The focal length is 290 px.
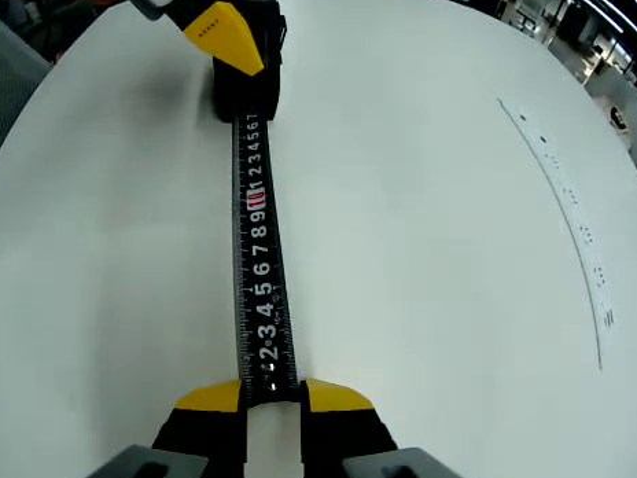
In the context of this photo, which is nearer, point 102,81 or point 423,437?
point 423,437

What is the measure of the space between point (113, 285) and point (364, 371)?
14.0 cm

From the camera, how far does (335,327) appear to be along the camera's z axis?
13.7 cm

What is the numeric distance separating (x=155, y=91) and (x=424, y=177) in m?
0.226

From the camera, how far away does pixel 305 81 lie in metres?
0.215

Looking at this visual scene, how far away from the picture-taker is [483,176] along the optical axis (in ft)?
0.646

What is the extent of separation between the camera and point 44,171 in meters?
0.152

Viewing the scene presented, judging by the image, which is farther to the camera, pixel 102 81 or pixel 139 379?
pixel 102 81

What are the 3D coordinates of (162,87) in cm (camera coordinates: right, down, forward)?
(-13.0, -13.4, 20.0)

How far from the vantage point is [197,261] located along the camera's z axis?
0.463ft

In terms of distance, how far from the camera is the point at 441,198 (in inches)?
7.09

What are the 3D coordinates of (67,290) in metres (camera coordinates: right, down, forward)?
(-0.145, 0.030, 0.121)

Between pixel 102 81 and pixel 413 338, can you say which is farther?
pixel 102 81

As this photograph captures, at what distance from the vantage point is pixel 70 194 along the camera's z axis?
5.78 inches

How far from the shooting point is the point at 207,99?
0.195 m

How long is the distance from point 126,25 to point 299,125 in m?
0.364

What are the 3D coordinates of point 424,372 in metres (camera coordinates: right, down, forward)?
(0.057, 0.068, 0.132)

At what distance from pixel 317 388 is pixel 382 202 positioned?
11.3 centimetres

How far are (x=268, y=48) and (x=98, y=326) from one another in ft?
0.608

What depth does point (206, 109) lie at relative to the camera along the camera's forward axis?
0.190 meters

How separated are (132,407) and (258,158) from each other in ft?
0.492
